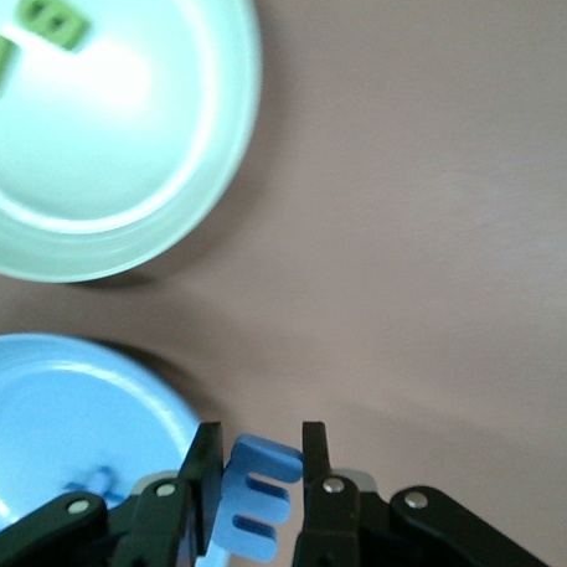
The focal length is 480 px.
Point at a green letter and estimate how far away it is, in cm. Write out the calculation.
Pixel: (46, 15)
Edges: (39, 34), (63, 1)
Apparent size = sqrt((63 - 39)^2 + (34 - 1)^2) = 41 px
Physical size ≈ 2.1 cm
Depth = focal length * physical size / apparent size = 480 * 2.1 / 41 = 24.6 cm
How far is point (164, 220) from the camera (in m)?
0.250
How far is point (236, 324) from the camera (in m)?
0.267
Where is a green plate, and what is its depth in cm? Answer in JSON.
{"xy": [68, 175], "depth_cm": 25.9}
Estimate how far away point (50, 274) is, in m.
0.250
